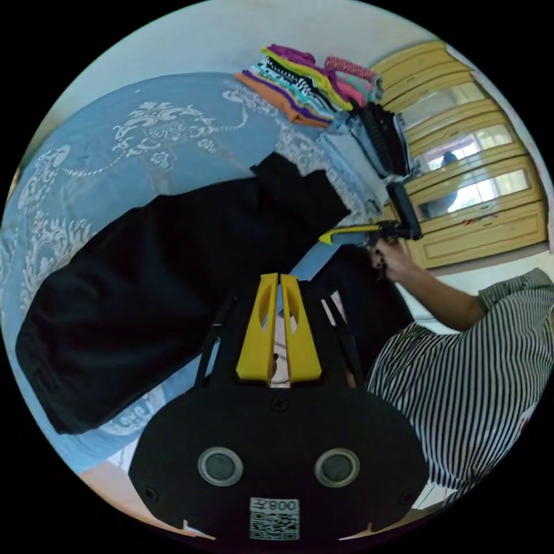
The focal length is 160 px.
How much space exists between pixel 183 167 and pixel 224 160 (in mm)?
170

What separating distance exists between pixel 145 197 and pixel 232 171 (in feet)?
1.14

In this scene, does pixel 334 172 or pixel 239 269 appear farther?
pixel 334 172

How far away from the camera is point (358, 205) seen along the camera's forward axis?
956 mm

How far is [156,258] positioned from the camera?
0.37 m

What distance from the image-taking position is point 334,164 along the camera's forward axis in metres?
0.92

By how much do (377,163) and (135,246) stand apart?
6.501ft

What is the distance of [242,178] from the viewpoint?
0.55 meters

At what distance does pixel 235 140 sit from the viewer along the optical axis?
57.8 centimetres

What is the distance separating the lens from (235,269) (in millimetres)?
497

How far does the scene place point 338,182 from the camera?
0.90m

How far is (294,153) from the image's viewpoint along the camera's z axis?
748mm

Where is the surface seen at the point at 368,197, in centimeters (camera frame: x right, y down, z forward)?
(63.6, -60.1, 96.1)

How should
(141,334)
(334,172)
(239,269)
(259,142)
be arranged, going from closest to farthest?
(141,334), (239,269), (259,142), (334,172)

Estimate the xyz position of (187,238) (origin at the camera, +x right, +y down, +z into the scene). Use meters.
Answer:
(-0.274, -0.133, 0.432)

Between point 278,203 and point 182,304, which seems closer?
point 182,304

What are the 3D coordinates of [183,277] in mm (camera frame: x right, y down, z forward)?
(-268, -15, 414)

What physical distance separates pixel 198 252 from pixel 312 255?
46.6 cm

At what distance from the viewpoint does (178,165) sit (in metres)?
0.45

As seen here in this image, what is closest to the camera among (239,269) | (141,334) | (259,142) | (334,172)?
(141,334)

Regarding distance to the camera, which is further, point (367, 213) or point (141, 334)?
point (367, 213)

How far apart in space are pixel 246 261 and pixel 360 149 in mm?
1590

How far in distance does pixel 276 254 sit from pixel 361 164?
3.914ft
